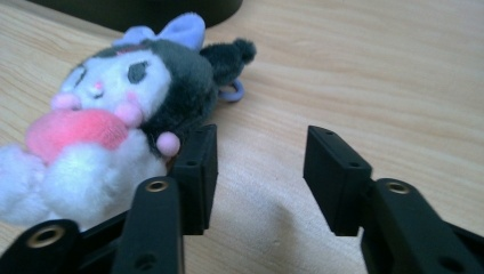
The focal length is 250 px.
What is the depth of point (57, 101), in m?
0.097
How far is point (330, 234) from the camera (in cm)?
11.5
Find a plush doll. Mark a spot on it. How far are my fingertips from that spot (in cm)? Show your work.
Where the fingertips would meet: pixel (261, 151), depth ≈ 11.2 cm
Plush doll: pixel (109, 137), depth ≈ 8.4 cm
Forward = object depth - fingertip depth = 8.4 - 11.2 = -2.8 cm
Right of the fingertips ≈ -5.4 cm
Down from the fingertips ≈ -0.6 cm
Total distance = √(forward² + right² + down²) = √((-2.8)² + (-5.4)² + (-0.6)²) = 6.1 cm
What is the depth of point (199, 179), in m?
0.071
